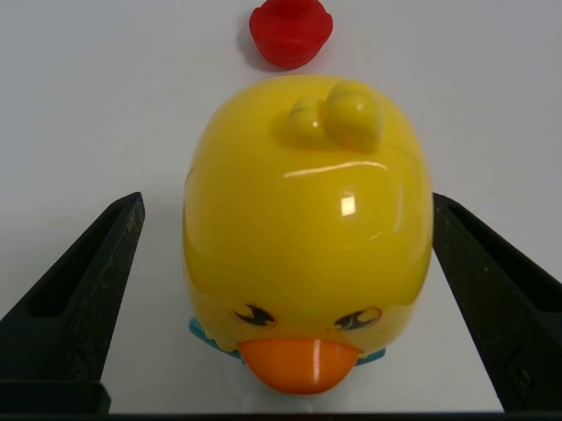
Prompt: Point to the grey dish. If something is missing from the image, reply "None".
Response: None

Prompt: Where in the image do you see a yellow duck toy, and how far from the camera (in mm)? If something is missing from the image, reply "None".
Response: (309, 234), 62 mm

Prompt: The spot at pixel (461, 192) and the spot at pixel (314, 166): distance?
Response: Approx. 150 mm

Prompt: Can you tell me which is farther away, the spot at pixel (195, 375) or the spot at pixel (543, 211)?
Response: The spot at pixel (543, 211)

